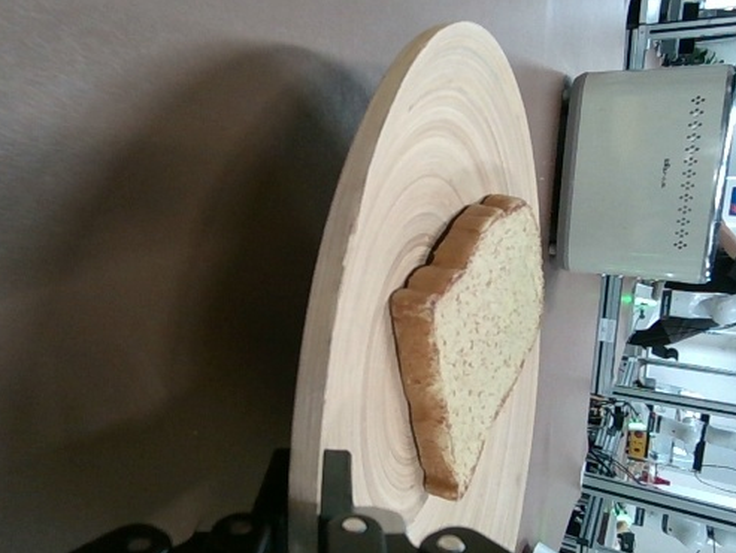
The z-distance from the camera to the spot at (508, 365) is 29.6 cm.
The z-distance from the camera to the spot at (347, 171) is 15.0 cm.
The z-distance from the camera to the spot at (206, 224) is 19.1 cm.
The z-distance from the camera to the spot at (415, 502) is 25.2 cm.
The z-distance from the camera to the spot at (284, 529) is 12.9 cm.
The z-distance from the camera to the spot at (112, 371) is 16.3 cm.
